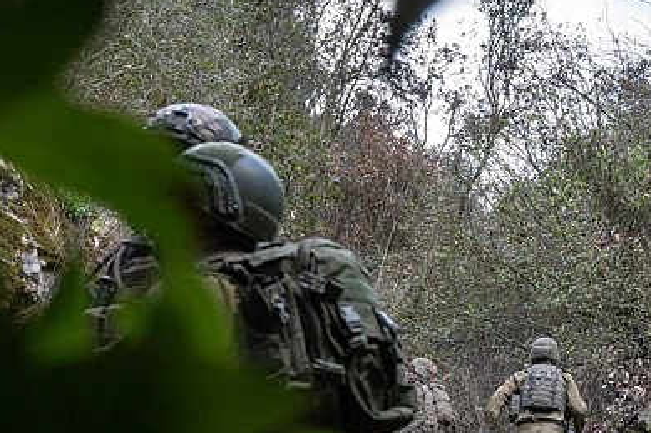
Can you measure the green helmet seen at (238, 189) to pixel (30, 412)?
A) 1.65 meters
B) 1.09 meters
C) 2.48 meters
Answer:
C
How far away does pixel (101, 139) sit from the point where this was shot?
A) 0.68 meters
B) 2.33 meters
C) 4.30 meters
D) 1.26 meters
Answer:
B
Pixel (179, 264) from pixel (318, 318), distance?
A) 1.28 meters
B) 0.89 meters
C) 2.66 meters
D) 1.84 meters
Answer:
C
Which object lies further away from the lens, pixel (179, 264) or the green helmet seen at (238, 189)?
A) the green helmet seen at (238, 189)
B) pixel (179, 264)
Answer:
A
is pixel (30, 412) further away than 1 meter from cam
A) No
B) Yes
Answer:
B
